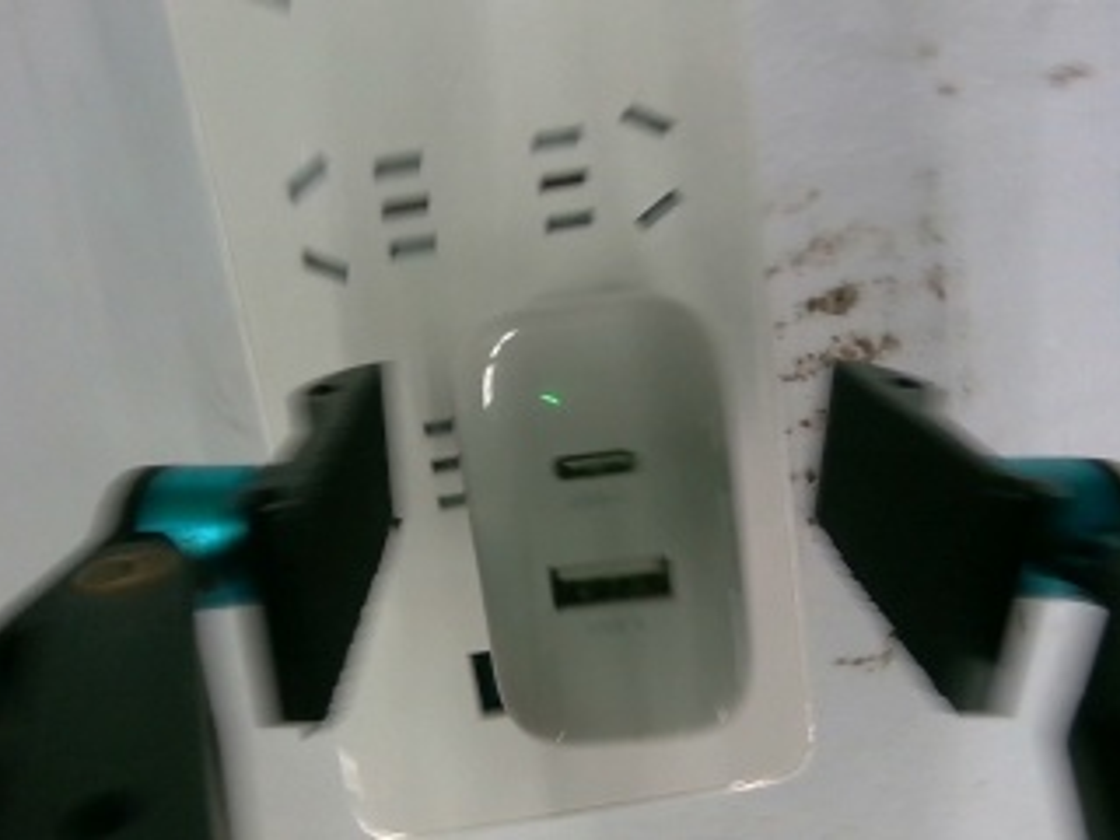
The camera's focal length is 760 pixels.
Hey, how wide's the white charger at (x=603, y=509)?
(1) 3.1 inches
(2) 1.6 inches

(2)

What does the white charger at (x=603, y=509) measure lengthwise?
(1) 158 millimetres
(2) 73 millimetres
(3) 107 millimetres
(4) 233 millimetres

(2)

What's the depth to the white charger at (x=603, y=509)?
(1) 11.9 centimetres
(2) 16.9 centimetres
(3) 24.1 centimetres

(1)

